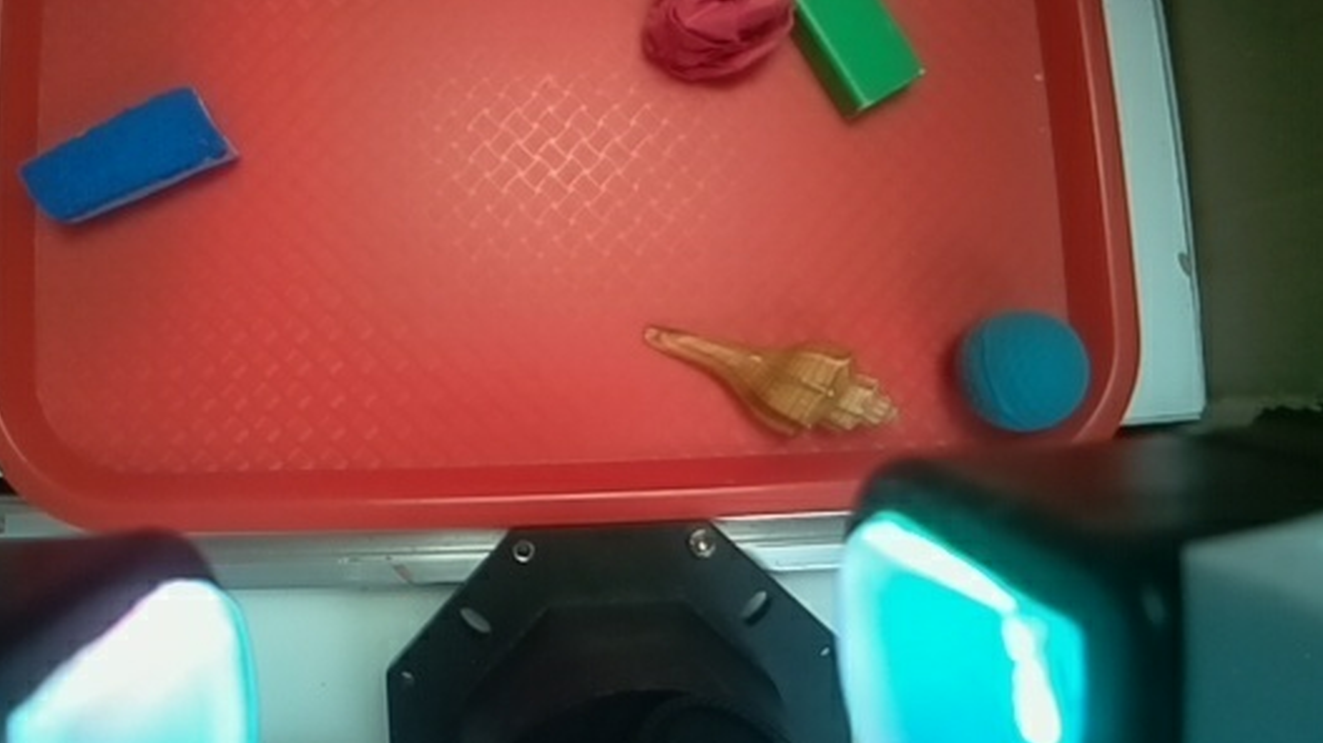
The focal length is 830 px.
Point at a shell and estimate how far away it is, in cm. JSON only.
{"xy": [787, 382], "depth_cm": 26.8}
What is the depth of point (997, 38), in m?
0.300
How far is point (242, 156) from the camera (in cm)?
29.6
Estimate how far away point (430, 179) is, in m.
0.297
